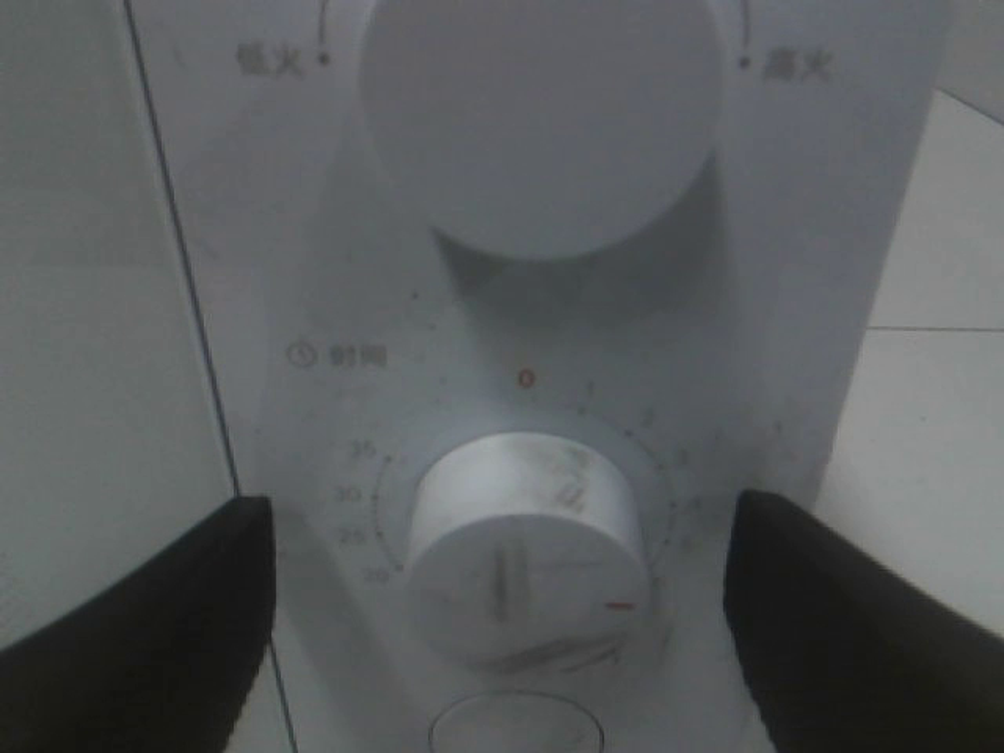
[request] How far into the scene is the timer knob seen at column 526, row 559, counting from the camera?
[reply] approx. 4.4 in
[request] Width across the timer knob seen at column 526, row 559, please.
[reply] approx. 1.4 in
